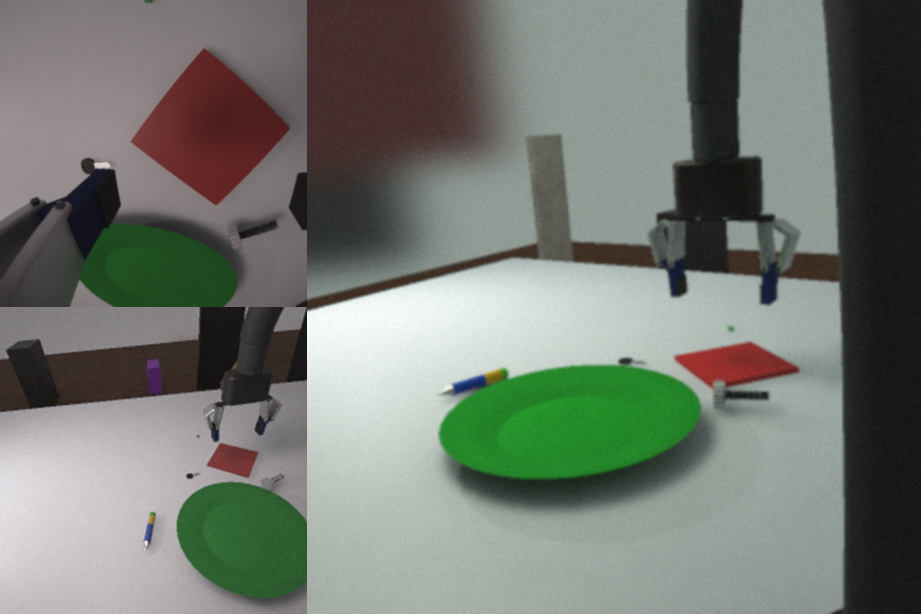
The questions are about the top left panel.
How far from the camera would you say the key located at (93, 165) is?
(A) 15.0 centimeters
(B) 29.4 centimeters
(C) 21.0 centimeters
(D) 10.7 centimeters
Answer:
(C)
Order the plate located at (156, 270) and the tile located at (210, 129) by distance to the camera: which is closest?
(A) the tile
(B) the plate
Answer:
(A)
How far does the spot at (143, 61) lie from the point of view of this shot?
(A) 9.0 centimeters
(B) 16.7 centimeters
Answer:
(B)
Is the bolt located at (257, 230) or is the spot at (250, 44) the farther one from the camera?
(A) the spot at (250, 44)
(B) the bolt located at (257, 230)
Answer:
(B)
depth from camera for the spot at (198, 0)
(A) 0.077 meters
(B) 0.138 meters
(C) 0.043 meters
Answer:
(B)
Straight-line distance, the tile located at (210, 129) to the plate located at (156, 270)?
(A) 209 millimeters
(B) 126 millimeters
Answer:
(A)
